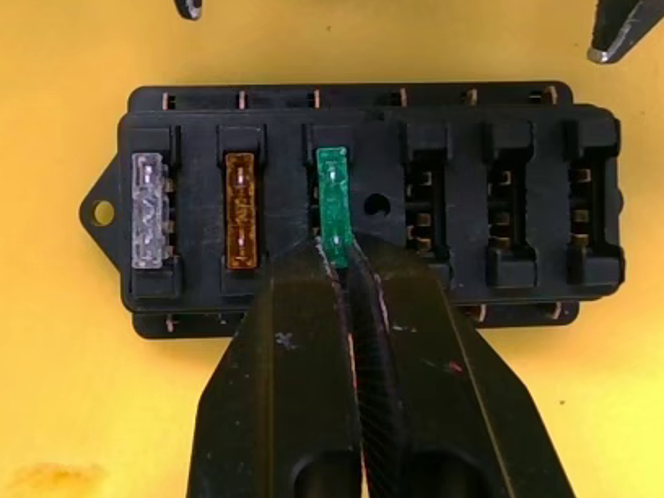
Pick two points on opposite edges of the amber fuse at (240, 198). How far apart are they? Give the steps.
Actual size ≈ 2.1 cm
Endpoints: (239, 151), (242, 269)
Apparent size = sqrt((242 - 239)^2 + (269 - 151)^2) = 118 px
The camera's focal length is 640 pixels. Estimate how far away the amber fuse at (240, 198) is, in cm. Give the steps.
Distance from the camera = focal length * actual size / apparent size = 640 * 2.1 / 118 = 11.4 cm
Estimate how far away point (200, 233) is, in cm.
11.5
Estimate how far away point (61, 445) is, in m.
0.131
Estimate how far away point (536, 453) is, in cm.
6.0
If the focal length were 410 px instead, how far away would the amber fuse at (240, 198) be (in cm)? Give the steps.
Distance from the camera = focal length * actual size / apparent size = 410 * 2.1 / 118 = 7.3 cm
